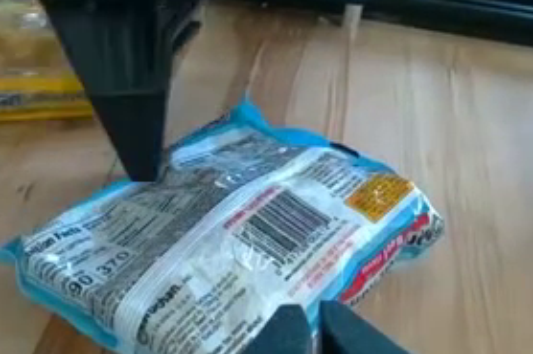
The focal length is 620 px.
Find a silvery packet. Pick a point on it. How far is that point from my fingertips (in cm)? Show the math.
Where the fingertips would meet: at (318, 326), depth: about 10.9 cm
Silvery packet: at (215, 249), depth: about 20.6 cm
Ahead = object depth - fingertip depth = 20.6 - 10.9 = 9.7 cm
Right of the fingertips: about -2.5 cm
Down from the fingertips: about -0.9 cm
Total distance = sqrt(ahead^2 + right^2 + down^2) = sqrt(9.7^2 + (-2.5)^2 + (-0.9)^2) = 10.1 cm
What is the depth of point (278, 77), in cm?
37.0
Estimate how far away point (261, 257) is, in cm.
20.5
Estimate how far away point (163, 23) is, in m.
0.220
